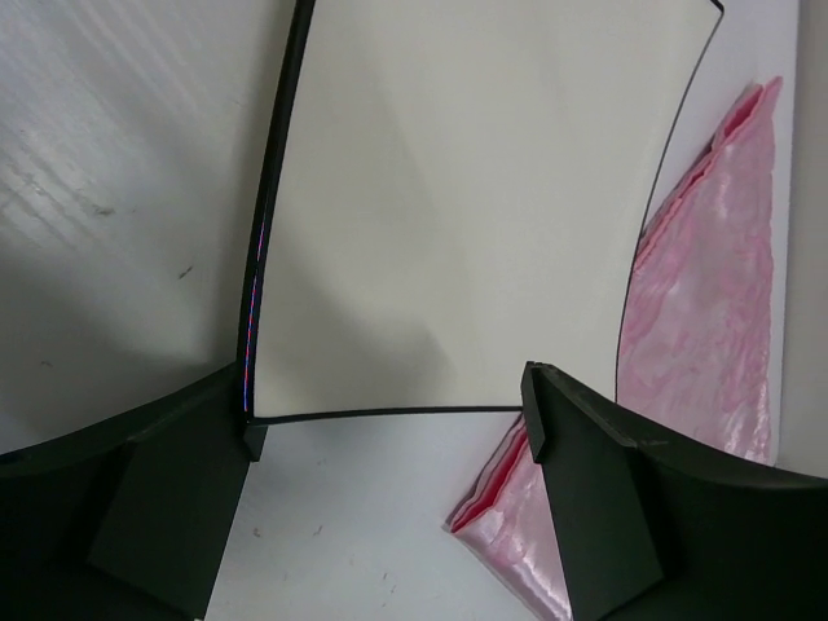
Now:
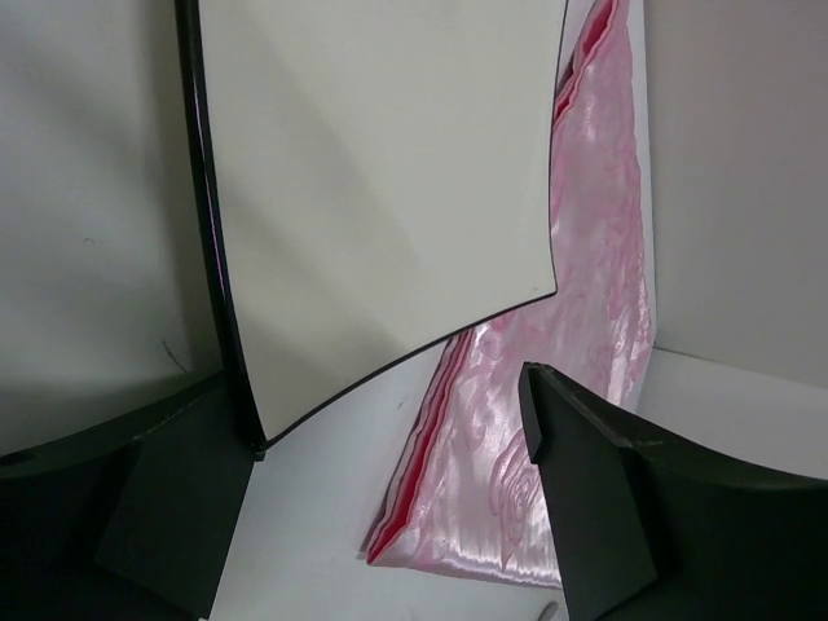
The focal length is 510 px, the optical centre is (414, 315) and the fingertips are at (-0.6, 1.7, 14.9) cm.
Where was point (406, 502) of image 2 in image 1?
[496, 487]
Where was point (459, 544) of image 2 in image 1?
[534, 561]
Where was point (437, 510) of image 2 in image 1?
[522, 510]
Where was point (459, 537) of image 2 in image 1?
[536, 553]
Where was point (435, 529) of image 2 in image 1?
[516, 528]
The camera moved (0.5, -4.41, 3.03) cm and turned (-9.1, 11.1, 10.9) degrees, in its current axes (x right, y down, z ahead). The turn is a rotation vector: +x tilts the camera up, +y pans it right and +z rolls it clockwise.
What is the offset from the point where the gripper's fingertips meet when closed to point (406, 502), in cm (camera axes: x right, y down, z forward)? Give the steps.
Match in image 1: (496, 487)
Lens distortion: small
Corrected for the turn = (496, 487) rotated by (9.1, -11.1, -10.9) degrees = (418, 391)
Disparity in y = 391 - 502 = -111 px
Pixels from centre = 391 - 315 = 76 px
Depth = (focal length * move down - pixels from centre * move ahead) / disparity = (510 * (-4.41) - 76 * 3.03) / (-111) = (-2249.1 - 230.28) / (-111) = -2479.38 / (-111) = 22.3 cm
Right of the camera = (x - centre x) * depth / focal length = (406 - 414) * 22.3 / 510 = -0.3 cm
Down from the camera = (y - centre y) * depth / focal length = (502 - 315) * 22.3 / 510 = 8.2 cm
From the fingertips = (right, down, depth) - fingertips = (-0.3, 8.2, 22.3) - (-0.6, 1.7, 14.9) = (0.3, 6.5, 7.4) cm
Between the fingers? no
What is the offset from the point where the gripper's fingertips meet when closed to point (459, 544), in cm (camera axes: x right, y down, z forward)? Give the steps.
Match in image 1: (534, 561)
Lens distortion: small
Corrected for the turn = (534, 561) rotated by (9.1, -11.1, -10.9) degrees = (462, 446)
Disparity in y = 446 - 544 = -98 px
Pixels from centre = 446 - 315 = 131 px
Depth = (focal length * move down - pixels from centre * move ahead) / disparity = (510 * (-4.41) - 131 * 3.03) / (-98) = (-2249.1 - 396.93) / (-98) = -2646.03 / (-98) = 27.0 cm
Right of the camera = (x - centre x) * depth / focal length = (459 - 414) * 27.0 / 510 = 2.4 cm
Down from the camera = (y - centre y) * depth / focal length = (544 - 315) * 27.0 / 510 = 12.1 cm
From the fingertips = (right, down, depth) - fingertips = (2.4, 12.1, 27.0) - (-0.6, 1.7, 14.9) = (3.0, 10.4, 12.1) cm
Between the fingers? no
